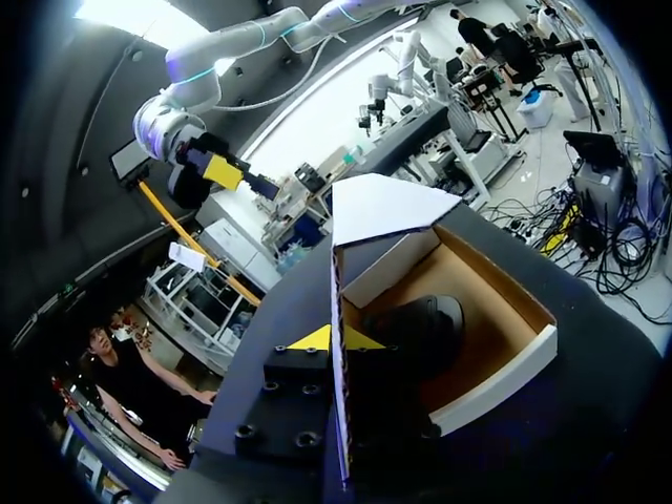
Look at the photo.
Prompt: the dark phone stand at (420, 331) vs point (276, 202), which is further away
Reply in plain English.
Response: Looking at the dark phone stand at (420, 331) and point (276, 202), the one further back is point (276, 202).

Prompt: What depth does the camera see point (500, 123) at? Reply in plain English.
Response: Point (500, 123) has a depth from the camera of 1.37 m.

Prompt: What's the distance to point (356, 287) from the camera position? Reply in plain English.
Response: In camera coordinates, point (356, 287) has a depth of 0.27 m.

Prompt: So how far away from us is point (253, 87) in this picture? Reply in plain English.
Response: The z-distance from the camera to point (253, 87) is 3.47 m.

